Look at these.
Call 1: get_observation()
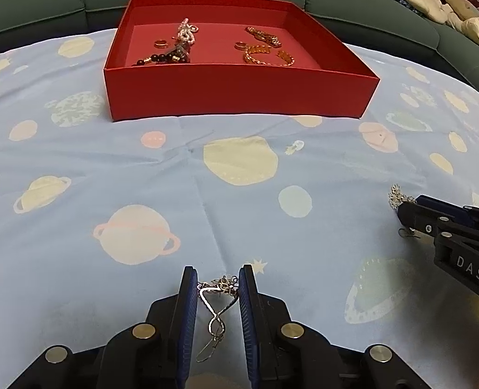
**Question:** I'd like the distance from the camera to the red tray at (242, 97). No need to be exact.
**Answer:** 228 millimeters

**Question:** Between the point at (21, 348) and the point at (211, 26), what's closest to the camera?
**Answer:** The point at (21, 348)

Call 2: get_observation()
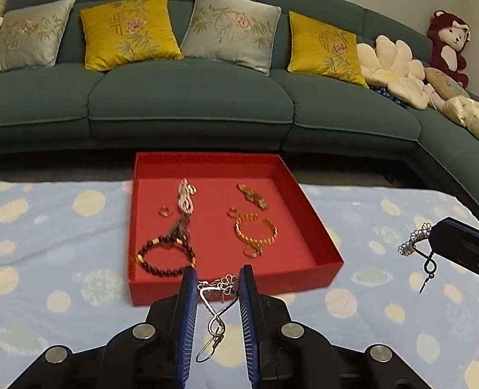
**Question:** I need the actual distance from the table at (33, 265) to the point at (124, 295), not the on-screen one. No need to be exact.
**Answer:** 130 millimeters

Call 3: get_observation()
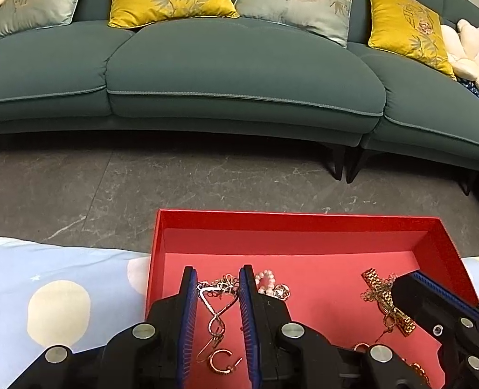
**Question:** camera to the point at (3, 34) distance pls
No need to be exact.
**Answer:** 668 millimeters

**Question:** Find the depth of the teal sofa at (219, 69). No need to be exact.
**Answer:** 602 millimeters

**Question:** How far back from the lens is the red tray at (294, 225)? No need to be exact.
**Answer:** 201 millimeters

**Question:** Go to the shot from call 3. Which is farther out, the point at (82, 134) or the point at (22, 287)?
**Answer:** The point at (82, 134)

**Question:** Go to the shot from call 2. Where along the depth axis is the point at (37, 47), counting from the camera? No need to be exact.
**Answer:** 894 millimeters

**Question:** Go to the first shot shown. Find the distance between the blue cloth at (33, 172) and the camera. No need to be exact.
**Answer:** 174 millimeters

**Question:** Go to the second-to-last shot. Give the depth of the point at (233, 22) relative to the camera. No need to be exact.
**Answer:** 1131 millimeters

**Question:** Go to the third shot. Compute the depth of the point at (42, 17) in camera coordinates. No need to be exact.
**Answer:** 678 millimeters

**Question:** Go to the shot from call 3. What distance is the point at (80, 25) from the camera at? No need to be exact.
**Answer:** 706 millimeters

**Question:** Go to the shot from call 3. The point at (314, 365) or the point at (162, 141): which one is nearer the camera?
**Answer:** The point at (314, 365)

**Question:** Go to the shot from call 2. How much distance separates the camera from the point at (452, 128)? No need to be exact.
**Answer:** 1137 millimeters

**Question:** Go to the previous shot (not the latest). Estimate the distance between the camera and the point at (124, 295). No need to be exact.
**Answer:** 287 millimeters

